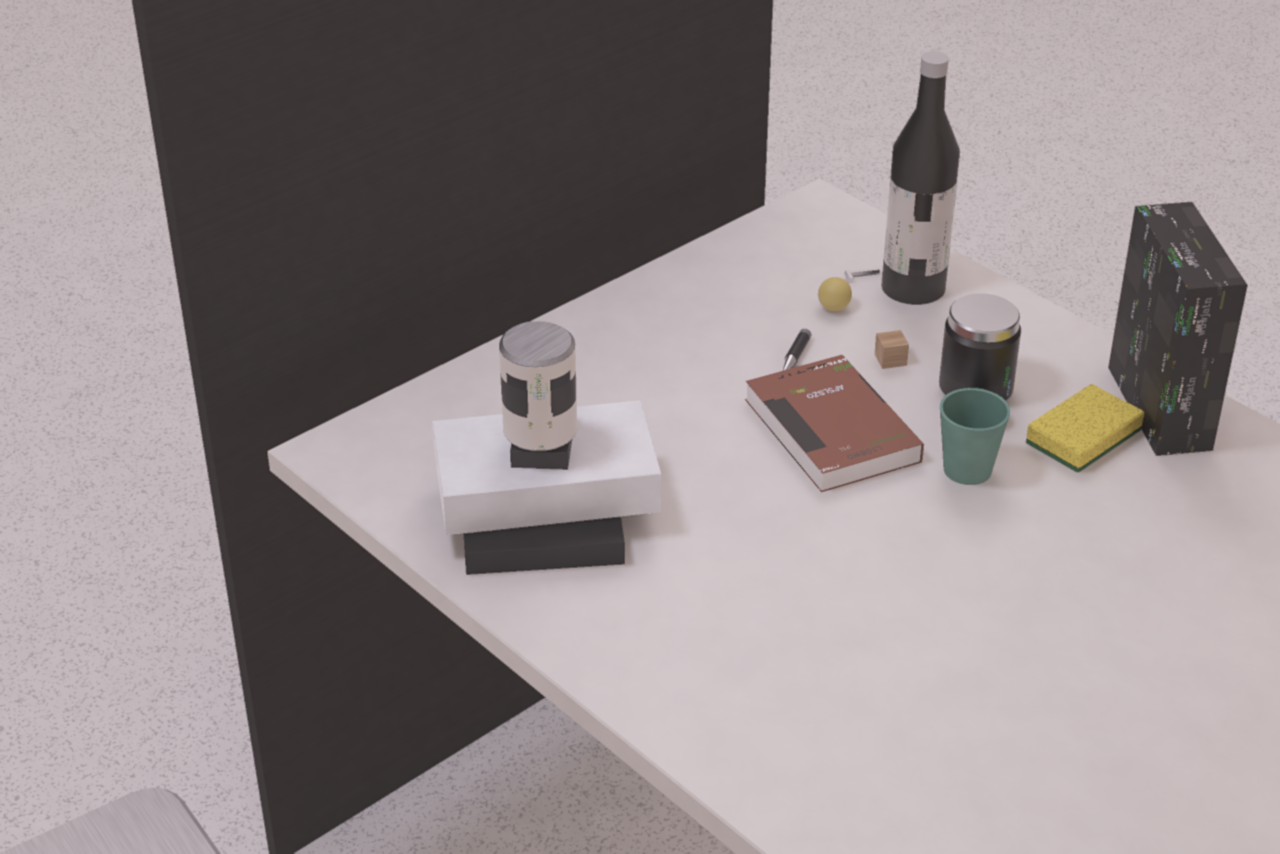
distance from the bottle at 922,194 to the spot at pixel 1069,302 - 1.49 m
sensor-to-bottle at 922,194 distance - 2.37 m
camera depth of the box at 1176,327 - 2.14 m
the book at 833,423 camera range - 2.24 m
